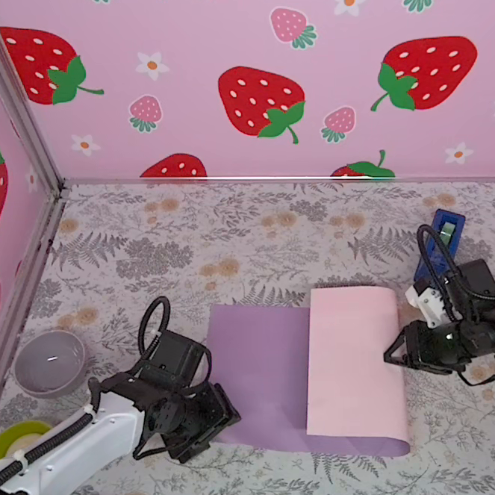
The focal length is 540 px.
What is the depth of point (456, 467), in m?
0.847
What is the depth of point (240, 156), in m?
1.224
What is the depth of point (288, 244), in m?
1.128
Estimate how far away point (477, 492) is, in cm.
82.4
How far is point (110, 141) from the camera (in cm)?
119.7
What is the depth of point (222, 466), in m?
0.850
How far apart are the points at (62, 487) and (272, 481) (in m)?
0.408
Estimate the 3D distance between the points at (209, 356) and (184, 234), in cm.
44.2
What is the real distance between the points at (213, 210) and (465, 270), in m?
0.614
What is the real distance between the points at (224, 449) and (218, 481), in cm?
4.9
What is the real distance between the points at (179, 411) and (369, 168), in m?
0.738
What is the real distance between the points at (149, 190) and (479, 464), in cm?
85.3
